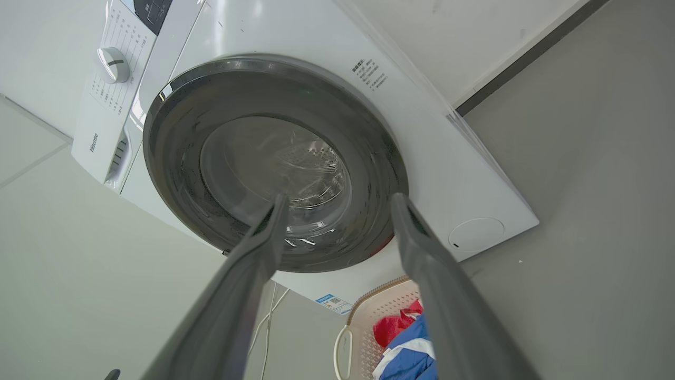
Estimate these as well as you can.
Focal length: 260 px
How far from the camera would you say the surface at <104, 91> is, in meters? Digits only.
0.45
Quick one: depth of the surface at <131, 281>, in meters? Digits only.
1.10
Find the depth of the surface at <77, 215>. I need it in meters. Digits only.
1.07
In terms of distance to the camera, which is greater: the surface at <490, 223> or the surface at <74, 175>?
surface at <74, 175>
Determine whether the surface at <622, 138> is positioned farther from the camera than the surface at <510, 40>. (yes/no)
no
